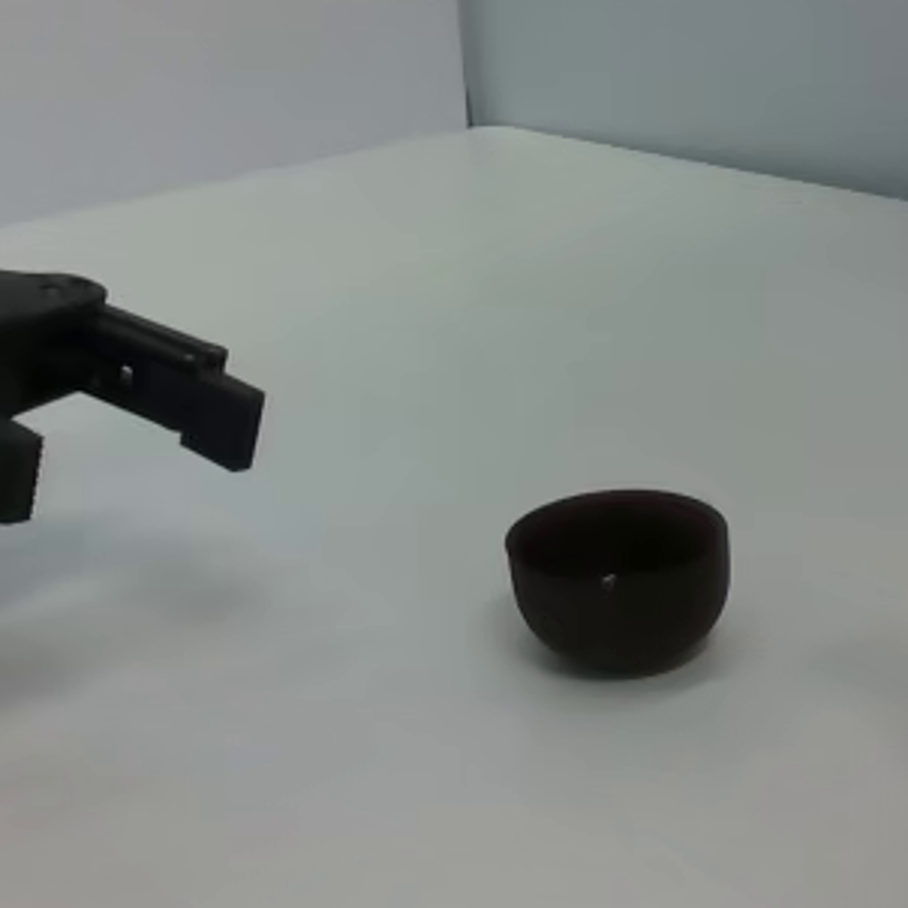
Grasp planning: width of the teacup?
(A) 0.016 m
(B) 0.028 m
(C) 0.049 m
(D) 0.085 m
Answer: C
